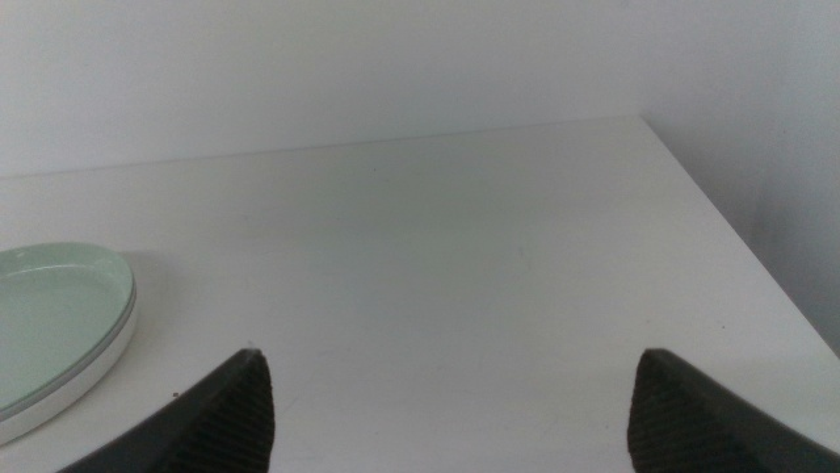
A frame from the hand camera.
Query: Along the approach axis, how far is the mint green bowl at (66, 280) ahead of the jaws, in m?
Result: Roughly 0.298 metres ahead of the tips.
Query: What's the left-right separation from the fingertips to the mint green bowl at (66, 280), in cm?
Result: Just about 26.7 centimetres left.
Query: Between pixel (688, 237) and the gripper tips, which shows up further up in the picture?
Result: Pixel (688, 237) is further up in the picture.
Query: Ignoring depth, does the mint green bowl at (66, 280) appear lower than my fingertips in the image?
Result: No.
